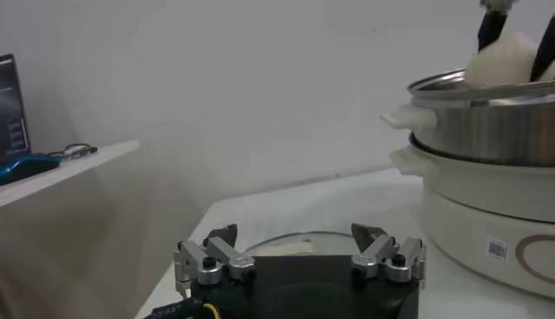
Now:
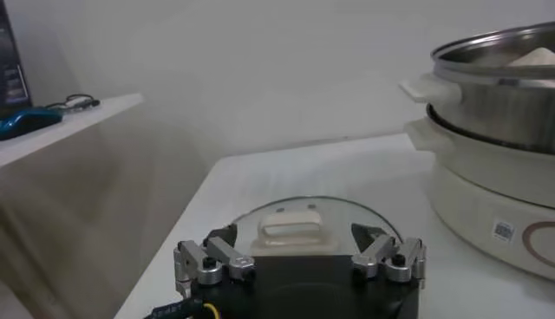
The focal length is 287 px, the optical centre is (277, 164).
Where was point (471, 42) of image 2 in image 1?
[442, 78]
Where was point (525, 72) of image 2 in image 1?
[493, 92]
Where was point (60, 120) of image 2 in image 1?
[57, 166]
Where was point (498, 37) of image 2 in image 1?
[465, 73]
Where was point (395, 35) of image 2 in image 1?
[376, 77]
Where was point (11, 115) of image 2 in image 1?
[10, 162]
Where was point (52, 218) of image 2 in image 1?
[40, 272]
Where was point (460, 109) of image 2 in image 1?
[438, 133]
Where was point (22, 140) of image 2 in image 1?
[18, 184]
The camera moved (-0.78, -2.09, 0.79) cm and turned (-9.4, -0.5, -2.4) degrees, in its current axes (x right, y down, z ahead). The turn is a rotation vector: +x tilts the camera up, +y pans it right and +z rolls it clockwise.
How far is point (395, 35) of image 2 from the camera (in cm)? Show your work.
Same point in image 1: (376, 77)
Lens distortion: small
Corrected for the turn = (376, 77) rotated by (9.4, 0.5, 2.4) degrees = (390, 27)
Shift in y = 27 - 35 = -8 px, too small to triangulate
Depth by eye ≈ 61.9 cm
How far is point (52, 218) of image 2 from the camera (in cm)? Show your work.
Same point in image 1: (40, 272)
Lens distortion: small
Corrected for the turn = (40, 272) rotated by (9.4, 0.5, 2.4) degrees = (51, 211)
Shift in y = 211 - 218 = -7 px, too small to triangulate
Depth by eye ≈ 99.2 cm
